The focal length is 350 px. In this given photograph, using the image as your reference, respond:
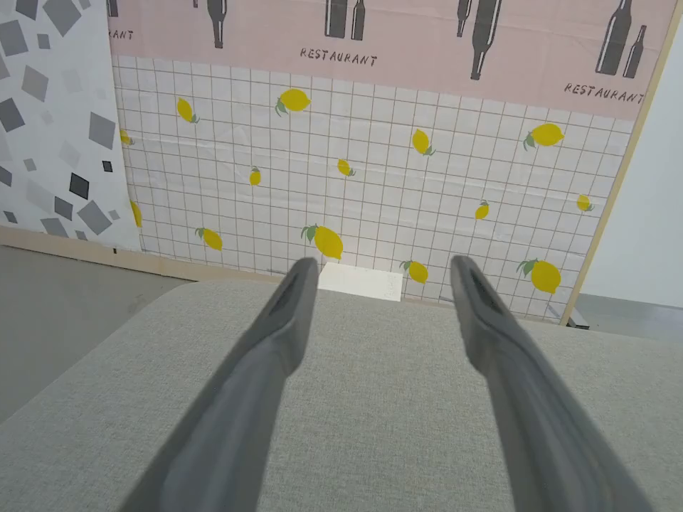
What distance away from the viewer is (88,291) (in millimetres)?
1064

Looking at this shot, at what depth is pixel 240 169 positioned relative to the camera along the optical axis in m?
0.931

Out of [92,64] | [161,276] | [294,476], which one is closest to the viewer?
[294,476]

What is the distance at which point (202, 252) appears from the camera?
1.073 metres

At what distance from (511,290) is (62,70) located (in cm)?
131.2

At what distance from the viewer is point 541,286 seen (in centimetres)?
90.1

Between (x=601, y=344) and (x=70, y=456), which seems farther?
(x=601, y=344)

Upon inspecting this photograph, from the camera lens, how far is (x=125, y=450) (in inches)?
10.15

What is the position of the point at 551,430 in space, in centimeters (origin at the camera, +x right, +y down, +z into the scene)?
(3.9, 3.3, 6.2)

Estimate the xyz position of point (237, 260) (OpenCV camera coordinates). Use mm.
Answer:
(-307, 12, 1060)

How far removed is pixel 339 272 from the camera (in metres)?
0.960

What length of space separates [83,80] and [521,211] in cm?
116.2

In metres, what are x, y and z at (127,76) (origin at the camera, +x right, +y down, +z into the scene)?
(-0.534, -0.450, 0.877)

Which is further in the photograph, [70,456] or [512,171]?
[512,171]

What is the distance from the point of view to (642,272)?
101.2cm

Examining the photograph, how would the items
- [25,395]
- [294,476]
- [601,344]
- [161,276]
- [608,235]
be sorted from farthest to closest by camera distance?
[161,276]
[608,235]
[25,395]
[601,344]
[294,476]

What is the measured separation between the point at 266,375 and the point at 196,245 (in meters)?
1.076

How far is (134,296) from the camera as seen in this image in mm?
1057

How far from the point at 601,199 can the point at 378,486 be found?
86.4 cm

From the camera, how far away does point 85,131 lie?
0.965 m

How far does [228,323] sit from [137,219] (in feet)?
2.758

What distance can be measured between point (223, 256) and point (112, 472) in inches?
33.75

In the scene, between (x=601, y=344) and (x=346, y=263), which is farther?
(x=346, y=263)
